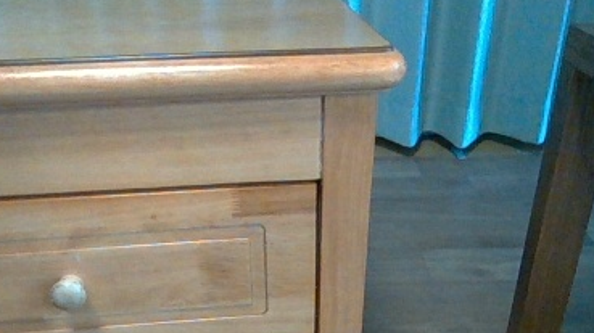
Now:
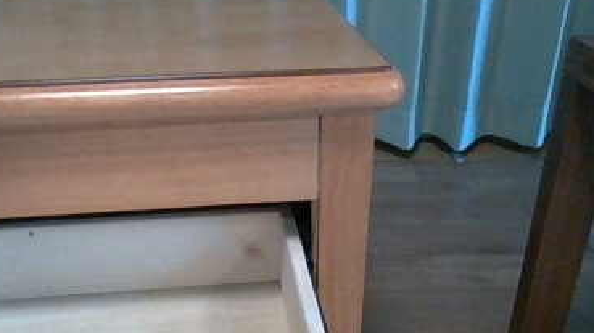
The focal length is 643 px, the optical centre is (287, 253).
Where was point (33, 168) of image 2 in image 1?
[42, 146]
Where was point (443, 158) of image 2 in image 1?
[445, 155]
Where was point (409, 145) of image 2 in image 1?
[412, 143]
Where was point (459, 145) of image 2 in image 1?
[461, 142]
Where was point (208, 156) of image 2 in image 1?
[213, 135]
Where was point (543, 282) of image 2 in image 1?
[543, 269]
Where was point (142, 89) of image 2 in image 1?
[149, 67]
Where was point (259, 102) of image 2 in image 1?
[264, 80]
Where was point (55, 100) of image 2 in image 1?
[64, 78]
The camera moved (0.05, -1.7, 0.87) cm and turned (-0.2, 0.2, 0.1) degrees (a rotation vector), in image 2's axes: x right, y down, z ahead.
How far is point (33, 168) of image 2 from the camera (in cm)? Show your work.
Same point in image 1: (42, 146)
Lens distortion: small
With the camera's turn undone = (42, 146) rotated by (0.2, -0.2, -0.1) degrees = (39, 144)
Shift in y = 144 - 168 = -24 px
Pixels from centre = 144 - 253 = -109 px
Depth = (focal length * move down - pixels from centre * move ahead) / shift = (643 * (-1.7) - (-109) * 0.87) / (-24) = (-1093.1 - (-94.83)) / (-24) = -998.27 / (-24) = 41.6 cm
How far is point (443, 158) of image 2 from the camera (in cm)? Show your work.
Same point in image 1: (445, 155)
Lens distortion: small
With the camera's turn undone = (445, 155) rotated by (0.2, -0.2, -0.1) degrees = (443, 153)
Shift in y = 153 - 158 = -5 px, too small to triangulate
Depth ~ 155.3 cm
